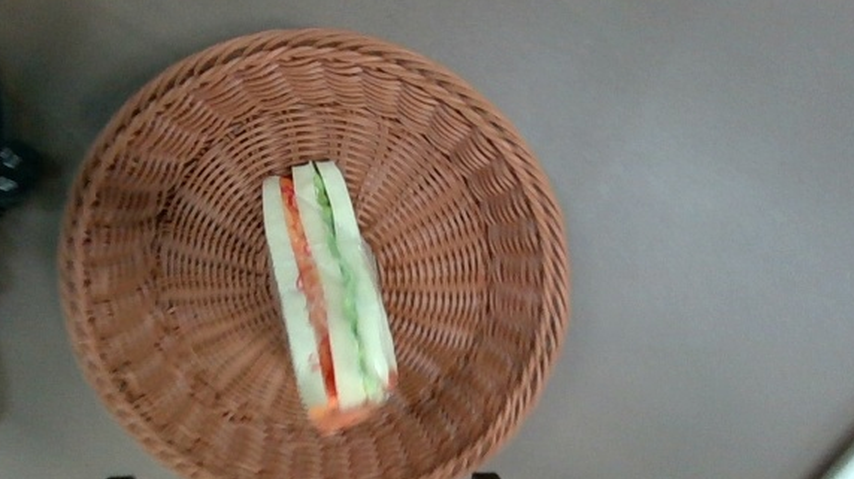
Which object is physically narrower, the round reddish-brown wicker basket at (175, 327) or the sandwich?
sandwich

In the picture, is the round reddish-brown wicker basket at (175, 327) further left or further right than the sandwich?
left

